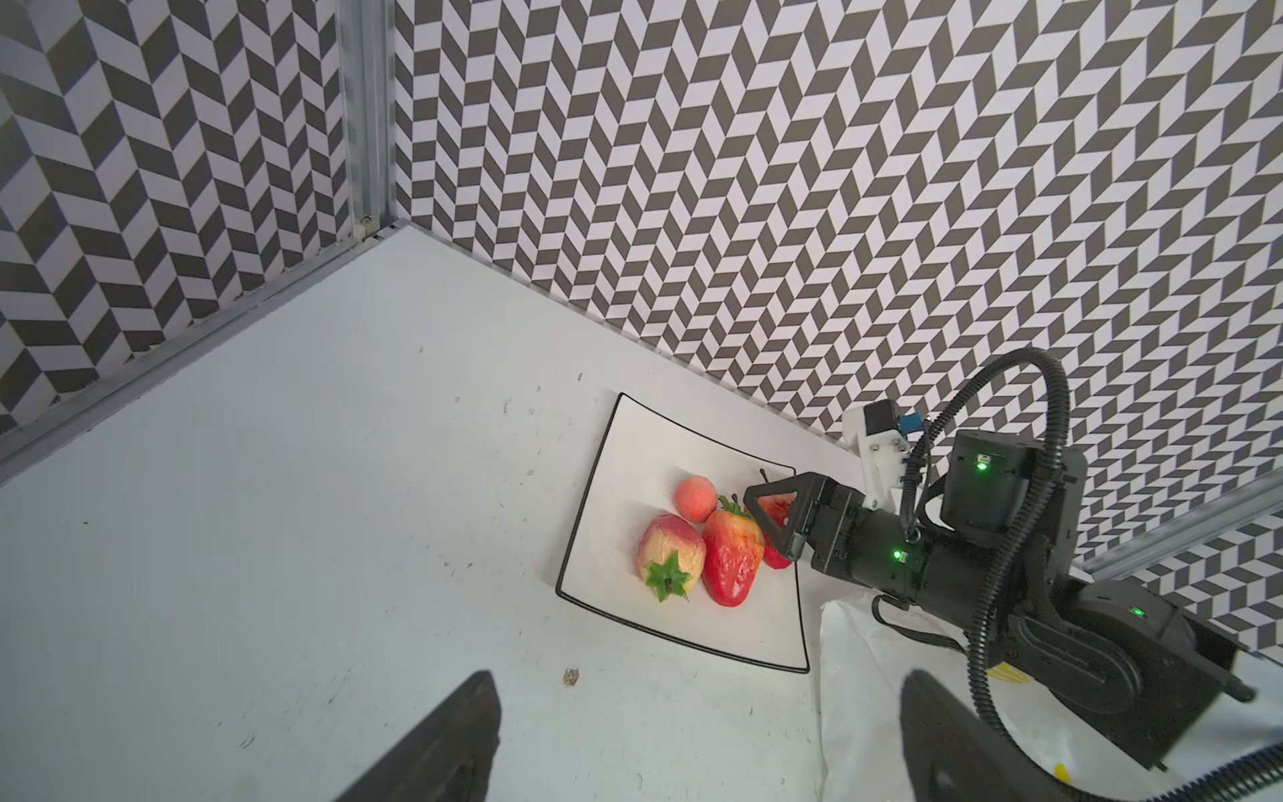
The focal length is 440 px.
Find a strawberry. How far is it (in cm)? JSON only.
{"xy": [670, 553], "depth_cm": 37.3}
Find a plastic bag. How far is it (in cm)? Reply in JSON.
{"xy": [871, 655], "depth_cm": 43.9}
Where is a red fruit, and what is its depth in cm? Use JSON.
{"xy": [732, 532], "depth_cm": 40.8}
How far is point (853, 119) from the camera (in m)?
0.431
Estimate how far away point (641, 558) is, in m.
0.384
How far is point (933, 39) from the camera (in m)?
0.387
